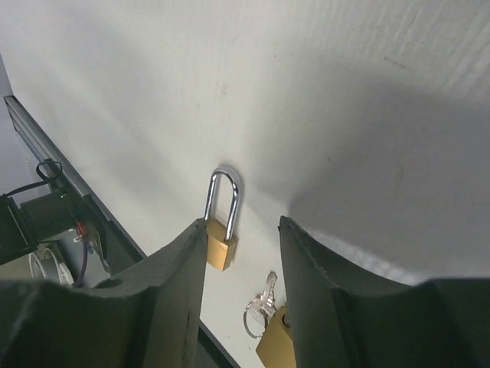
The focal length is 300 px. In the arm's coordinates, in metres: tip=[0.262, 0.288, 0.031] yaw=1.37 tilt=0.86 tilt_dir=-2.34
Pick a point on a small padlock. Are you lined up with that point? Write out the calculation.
Small padlock: at (221, 238)
Going straight down, the gripper lands at: (267, 209)
Gap right in the picture ≈ -0.032 m
Gap up in the picture ≈ -0.032 m
Picture right, in the arm's axes = (cos(yaw), sin(yaw)) = (cos(1.37), sin(1.37)) = (0.199, 0.980)
Picture up, in the arm's axes = (-sin(yaw), cos(yaw)) = (-0.980, 0.199)
Move = gap right * picture right + gap up * picture up = -0.032 * (0.199, 0.980) + (-0.032) * (-0.980, 0.199) = (0.025, -0.038) m
Goal = tip + move = (0.262, 0.288) + (0.025, -0.038) = (0.287, 0.250) m
Distance to move = sqrt(0.025^2 + (-0.038)^2) = 0.045 m
Lined up (within 0.02 m)? 0.045 >= 0.02, so no
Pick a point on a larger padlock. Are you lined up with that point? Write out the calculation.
Larger padlock: at (277, 350)
Going straight down, the gripper lands at: (267, 209)
Gap right in the picture ≈ 0.021 m
Gap up in the picture ≈ -0.085 m
Picture right, in the arm's axes = (cos(yaw), sin(yaw)) = (cos(1.37), sin(1.37)) = (0.199, 0.980)
Picture up, in the arm's axes = (-sin(yaw), cos(yaw)) = (-0.980, 0.199)
Move = gap right * picture right + gap up * picture up = 0.021 * (0.199, 0.980) + (-0.085) * (-0.980, 0.199) = (0.087, 0.004) m
Goal = tip + move = (0.262, 0.288) + (0.087, 0.004) = (0.349, 0.292) m
Distance to move = sqrt(0.087^2 + 0.004^2) = 0.087 m
Lined up (within 0.02 m)? 0.087 >= 0.02, so no
